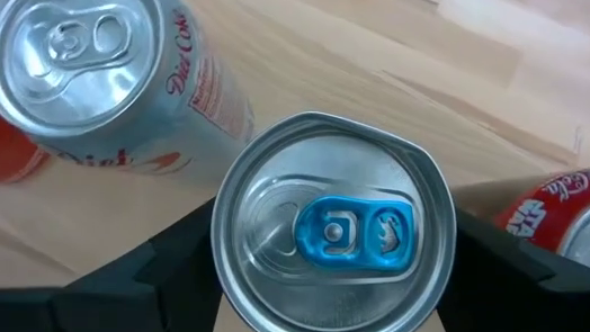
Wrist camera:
Looking through the camera, the silver Diet Coke can near (85, 52) is about 9.7 cm away.
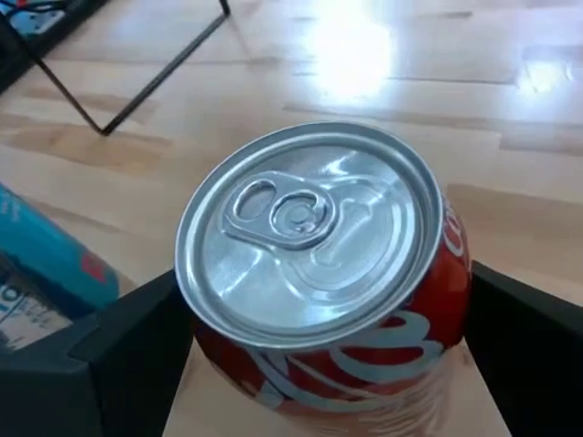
Looking through the camera, the red can near (329, 273) is about 7.6 cm away.
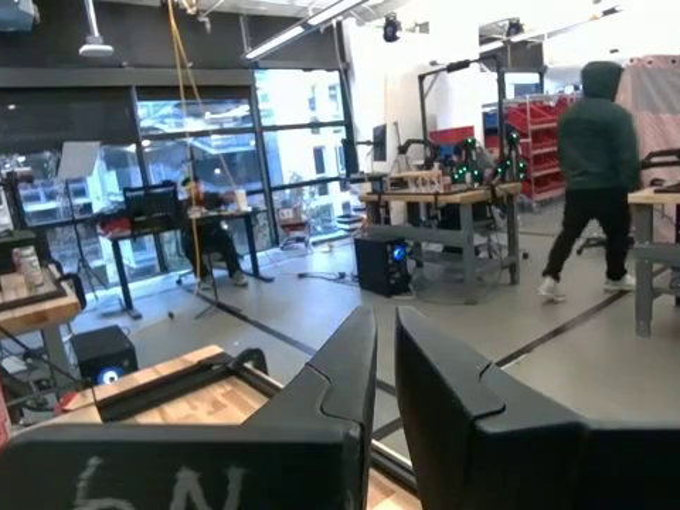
Looking through the camera, the person near (594, 179) is about 277.3 cm away.
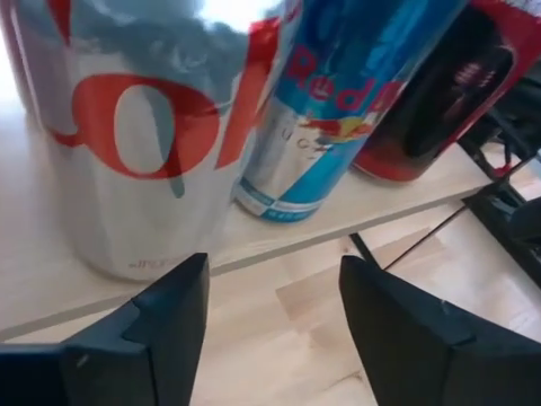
Looking through the camera, the blue-and-silver can near (312, 124) is about 13.4 cm away.
